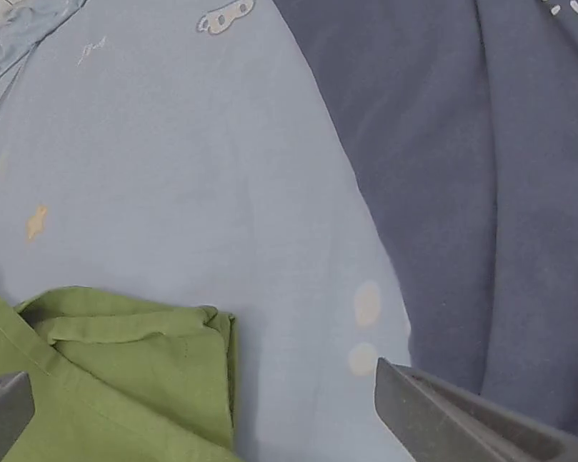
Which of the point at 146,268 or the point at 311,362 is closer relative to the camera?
the point at 311,362

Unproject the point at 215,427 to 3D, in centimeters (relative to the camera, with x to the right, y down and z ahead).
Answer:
(-2.5, 7.7, 13.4)

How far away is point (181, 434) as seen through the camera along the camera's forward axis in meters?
0.128

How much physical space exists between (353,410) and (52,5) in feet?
2.567

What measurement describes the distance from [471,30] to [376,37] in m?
0.046

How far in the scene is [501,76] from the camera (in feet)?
0.438

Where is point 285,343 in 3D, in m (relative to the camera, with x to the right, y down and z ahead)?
(0.000, 0.043, 0.142)

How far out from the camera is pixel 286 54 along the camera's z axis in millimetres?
206

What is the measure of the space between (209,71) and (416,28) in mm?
137

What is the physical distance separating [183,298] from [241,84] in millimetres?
131

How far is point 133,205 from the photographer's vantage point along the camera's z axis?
0.711 feet

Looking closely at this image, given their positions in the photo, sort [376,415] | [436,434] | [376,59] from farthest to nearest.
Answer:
[376,59] → [376,415] → [436,434]

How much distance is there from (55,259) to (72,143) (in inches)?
4.91

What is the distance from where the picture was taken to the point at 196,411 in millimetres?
140

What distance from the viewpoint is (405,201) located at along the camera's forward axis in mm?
136

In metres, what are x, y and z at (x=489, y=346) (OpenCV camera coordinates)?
(0.059, 0.033, 0.103)

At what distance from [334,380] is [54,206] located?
26.2 cm

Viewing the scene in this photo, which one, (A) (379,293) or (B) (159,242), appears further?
(B) (159,242)

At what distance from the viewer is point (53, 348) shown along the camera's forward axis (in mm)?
189

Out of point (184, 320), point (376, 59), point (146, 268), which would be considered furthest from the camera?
point (146, 268)

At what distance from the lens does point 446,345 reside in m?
0.112

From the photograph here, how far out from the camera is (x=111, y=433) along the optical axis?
15.4 cm
